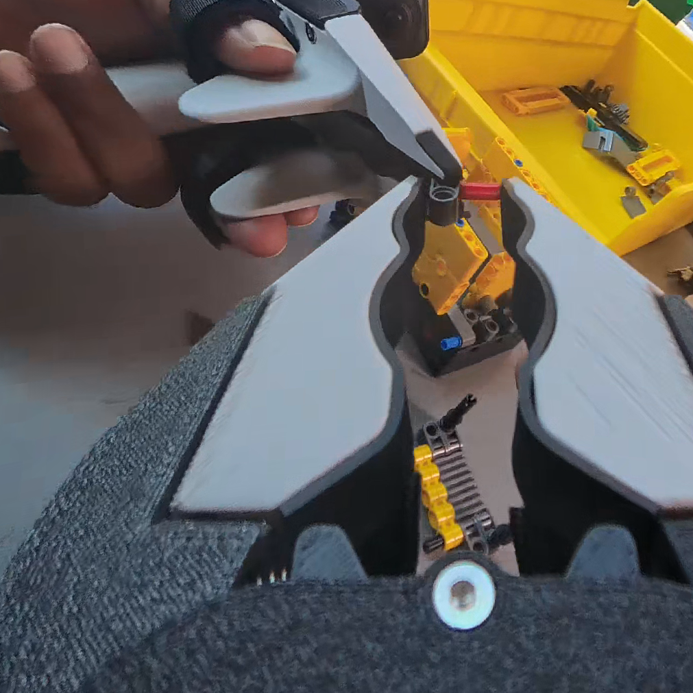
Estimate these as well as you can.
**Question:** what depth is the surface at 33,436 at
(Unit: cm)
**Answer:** 21.2 centimetres

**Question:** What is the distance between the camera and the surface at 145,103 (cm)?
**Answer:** 18.4 centimetres

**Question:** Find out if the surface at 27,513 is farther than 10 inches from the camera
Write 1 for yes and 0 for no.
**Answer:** 0

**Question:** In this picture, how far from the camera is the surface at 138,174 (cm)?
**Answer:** 19.1 centimetres

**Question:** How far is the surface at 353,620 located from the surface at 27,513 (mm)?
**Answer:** 171 millimetres

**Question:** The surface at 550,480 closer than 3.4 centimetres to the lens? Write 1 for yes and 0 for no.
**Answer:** 0

